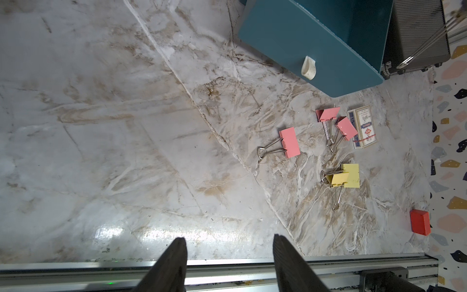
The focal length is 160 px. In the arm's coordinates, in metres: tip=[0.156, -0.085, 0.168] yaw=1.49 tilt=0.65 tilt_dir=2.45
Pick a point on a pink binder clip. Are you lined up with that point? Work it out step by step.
Pink binder clip: pixel (291, 149)
Going straight down, the gripper lands at: (187, 194)
Error right in the image ≈ 0.183 m
Error up in the image ≈ 0.066 m
Image right, in the arm's axes = (cos(yaw), sin(yaw)) = (cos(1.49), sin(1.49)) = (0.081, 0.997)
Image up, in the arm's axes = (-sin(yaw), cos(yaw)) = (-0.997, 0.081)
Move = error right * image right + error up * image up = 0.183 * (0.081, 0.997) + 0.066 * (-0.997, 0.081) = (-0.051, 0.188) m
New position = tip + move = (0.156, -0.085) + (-0.051, 0.188) = (0.105, 0.103) m
Distance to move = sqrt((-0.051)^2 + 0.188^2) = 0.195 m
Lined up (within 0.02 m)? 0.195 >= 0.02, so no
